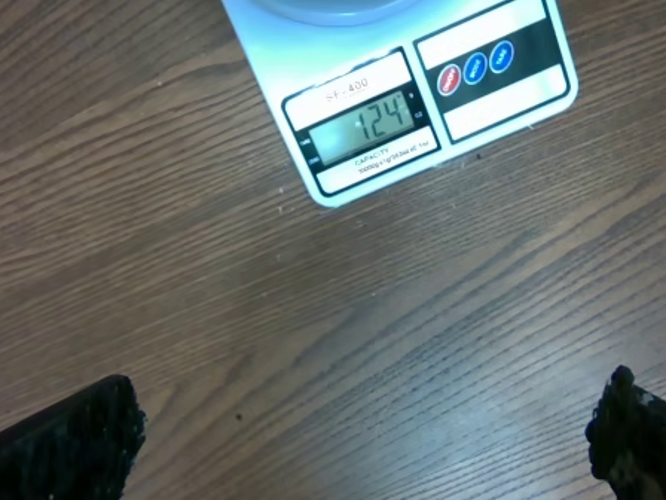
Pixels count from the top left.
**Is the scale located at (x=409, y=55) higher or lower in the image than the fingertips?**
Higher.

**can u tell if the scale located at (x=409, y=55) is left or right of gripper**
Right.

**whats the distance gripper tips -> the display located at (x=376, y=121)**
Around 18.2 centimeters.

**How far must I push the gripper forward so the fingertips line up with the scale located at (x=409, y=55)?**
Around 18.8 centimeters.

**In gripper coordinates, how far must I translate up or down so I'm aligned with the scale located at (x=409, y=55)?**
4.6 centimeters up.

